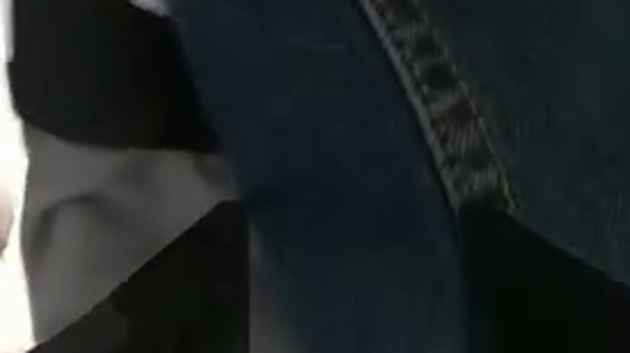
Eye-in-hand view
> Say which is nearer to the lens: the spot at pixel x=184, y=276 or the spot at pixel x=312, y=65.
Should be the spot at pixel x=184, y=276.
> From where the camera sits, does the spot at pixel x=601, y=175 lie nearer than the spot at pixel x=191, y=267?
nope
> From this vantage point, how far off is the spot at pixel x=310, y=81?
It's roughly 0.11 metres from the lens.
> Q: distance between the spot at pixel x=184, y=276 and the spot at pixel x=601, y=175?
Around 0.07 metres, point to point.
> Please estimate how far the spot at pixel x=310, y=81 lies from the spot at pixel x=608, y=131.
Estimated: 0.05 metres.
